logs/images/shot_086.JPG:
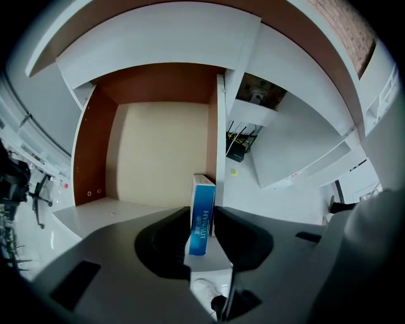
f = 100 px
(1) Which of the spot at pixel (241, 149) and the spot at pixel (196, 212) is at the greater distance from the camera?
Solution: The spot at pixel (241, 149), by depth.
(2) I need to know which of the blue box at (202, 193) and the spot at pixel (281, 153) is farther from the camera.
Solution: The spot at pixel (281, 153), I'd say.
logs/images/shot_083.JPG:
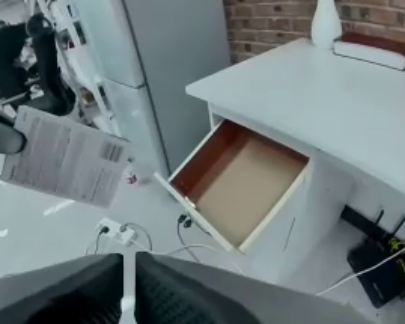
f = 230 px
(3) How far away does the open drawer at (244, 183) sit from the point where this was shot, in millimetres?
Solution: I'd say 721 mm.
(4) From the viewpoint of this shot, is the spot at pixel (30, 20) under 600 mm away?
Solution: No
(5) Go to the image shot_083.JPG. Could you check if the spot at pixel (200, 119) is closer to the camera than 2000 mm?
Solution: Yes
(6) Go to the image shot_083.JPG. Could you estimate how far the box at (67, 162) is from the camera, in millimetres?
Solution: About 210 mm.
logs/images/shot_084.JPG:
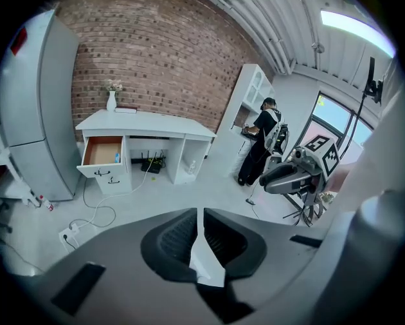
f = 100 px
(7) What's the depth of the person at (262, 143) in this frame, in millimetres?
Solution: Somewhere near 1426 mm.
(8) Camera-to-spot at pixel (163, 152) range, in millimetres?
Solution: Roughly 1515 mm.
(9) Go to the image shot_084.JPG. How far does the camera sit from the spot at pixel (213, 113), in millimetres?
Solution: Close to 1702 mm.
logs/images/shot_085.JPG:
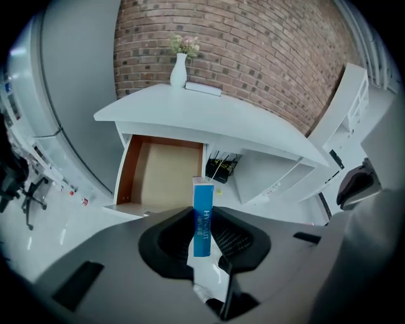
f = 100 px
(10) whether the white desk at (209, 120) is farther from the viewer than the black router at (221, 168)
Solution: No
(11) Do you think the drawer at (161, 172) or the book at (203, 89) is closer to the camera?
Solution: The drawer, I think.
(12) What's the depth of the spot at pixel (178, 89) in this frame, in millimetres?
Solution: Maybe 496 mm.
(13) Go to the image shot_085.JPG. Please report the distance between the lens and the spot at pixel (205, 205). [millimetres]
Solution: 99 mm from the camera.
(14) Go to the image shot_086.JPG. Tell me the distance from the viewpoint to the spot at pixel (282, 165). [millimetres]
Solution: 523 mm.
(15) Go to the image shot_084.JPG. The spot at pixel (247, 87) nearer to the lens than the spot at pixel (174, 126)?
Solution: No
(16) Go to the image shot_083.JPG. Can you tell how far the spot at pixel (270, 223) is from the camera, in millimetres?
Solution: 538 mm from the camera.
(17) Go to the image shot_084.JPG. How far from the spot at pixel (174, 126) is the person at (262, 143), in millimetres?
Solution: They're about 1353 mm apart.
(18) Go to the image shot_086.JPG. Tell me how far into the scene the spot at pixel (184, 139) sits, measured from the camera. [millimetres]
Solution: Looks like 233 mm.
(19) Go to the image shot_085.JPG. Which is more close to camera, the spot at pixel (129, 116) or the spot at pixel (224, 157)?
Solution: It looks like the spot at pixel (129, 116) is nearer.
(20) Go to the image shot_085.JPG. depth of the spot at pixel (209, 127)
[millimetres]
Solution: Its depth is about 223 mm.
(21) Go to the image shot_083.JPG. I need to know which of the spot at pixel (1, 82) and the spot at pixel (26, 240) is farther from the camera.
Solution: The farther one is the spot at pixel (1, 82).
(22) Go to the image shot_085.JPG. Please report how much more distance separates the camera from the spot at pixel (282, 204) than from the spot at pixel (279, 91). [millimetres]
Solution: It's 406 mm farther away.
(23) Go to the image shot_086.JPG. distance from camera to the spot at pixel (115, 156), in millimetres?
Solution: Around 216 mm.
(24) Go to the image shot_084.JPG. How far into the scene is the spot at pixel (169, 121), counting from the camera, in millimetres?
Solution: About 1029 mm.
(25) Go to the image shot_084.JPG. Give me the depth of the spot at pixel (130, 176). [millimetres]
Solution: It's roughly 1050 mm from the lens.
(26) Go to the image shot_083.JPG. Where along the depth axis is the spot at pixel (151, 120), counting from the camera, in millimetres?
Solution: Depth: 1058 mm.
